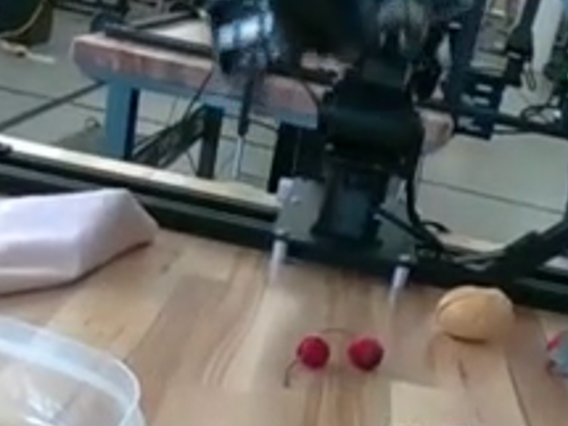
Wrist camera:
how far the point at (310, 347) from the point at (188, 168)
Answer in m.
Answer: 2.289
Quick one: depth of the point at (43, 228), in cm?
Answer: 63.0
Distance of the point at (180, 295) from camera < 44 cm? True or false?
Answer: False.
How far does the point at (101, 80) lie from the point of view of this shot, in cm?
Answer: 182.6
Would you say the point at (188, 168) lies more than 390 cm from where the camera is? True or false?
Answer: False.
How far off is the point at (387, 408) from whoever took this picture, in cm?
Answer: 52.2
